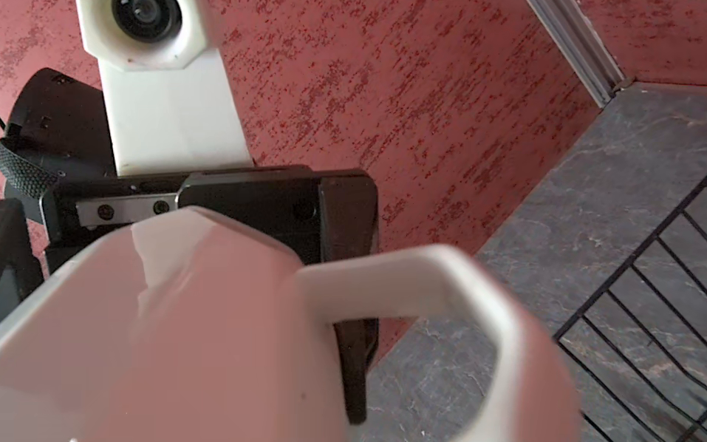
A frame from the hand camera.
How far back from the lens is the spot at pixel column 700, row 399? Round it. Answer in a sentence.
Relative to the camera, the spot at pixel column 700, row 399 sits at a depth of 0.40 metres.
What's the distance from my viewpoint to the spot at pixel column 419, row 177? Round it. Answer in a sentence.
From where the picture was taken, the spot at pixel column 419, row 177 is about 0.74 metres away.
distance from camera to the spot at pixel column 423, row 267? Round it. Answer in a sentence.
Along the camera's viewing axis, the spot at pixel column 423, row 267 is 0.09 metres out.
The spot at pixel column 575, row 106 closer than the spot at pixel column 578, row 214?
no
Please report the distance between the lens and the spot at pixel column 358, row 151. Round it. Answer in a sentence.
The depth at the spot at pixel column 358, row 151 is 0.71 metres.
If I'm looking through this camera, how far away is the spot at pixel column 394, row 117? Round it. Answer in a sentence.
The spot at pixel column 394, row 117 is at a depth of 0.71 metres.
